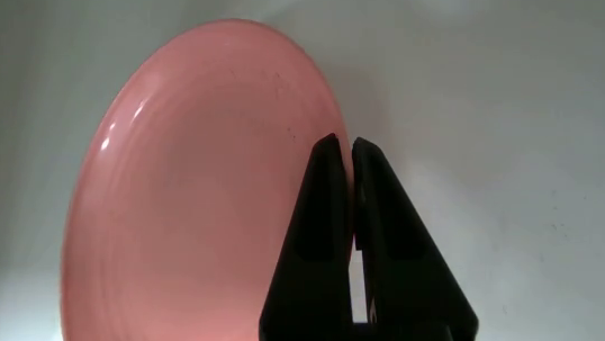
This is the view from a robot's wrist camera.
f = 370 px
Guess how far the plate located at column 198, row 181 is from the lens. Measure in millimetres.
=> 161
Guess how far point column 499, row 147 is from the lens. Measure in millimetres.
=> 137
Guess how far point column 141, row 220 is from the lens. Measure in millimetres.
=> 169
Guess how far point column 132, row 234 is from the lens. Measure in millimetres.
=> 169
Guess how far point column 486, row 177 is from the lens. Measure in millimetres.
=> 134
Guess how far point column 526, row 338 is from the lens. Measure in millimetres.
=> 115
